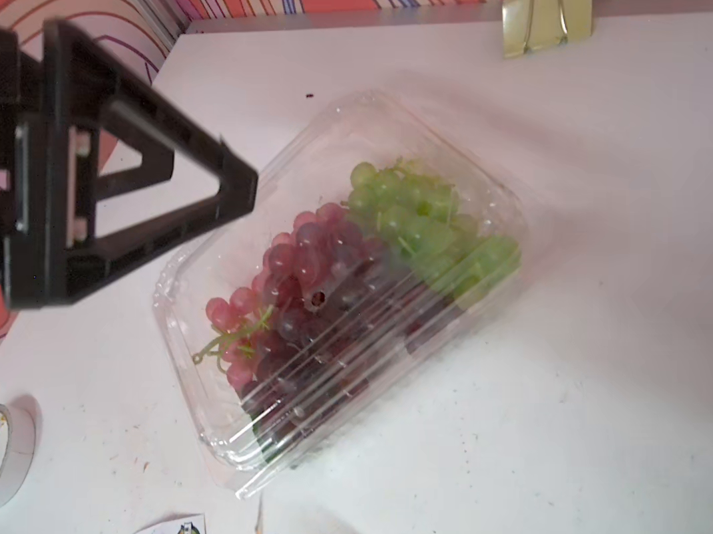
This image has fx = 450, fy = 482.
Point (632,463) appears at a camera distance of 0.232 m.
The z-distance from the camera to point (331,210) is 0.291 m.
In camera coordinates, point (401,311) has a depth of 0.256 m.
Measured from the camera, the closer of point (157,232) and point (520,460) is point (157,232).
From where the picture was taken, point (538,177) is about 0.314 m away.
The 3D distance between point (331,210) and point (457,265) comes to 0.084 m.
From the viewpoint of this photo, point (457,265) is 0.259 m away.
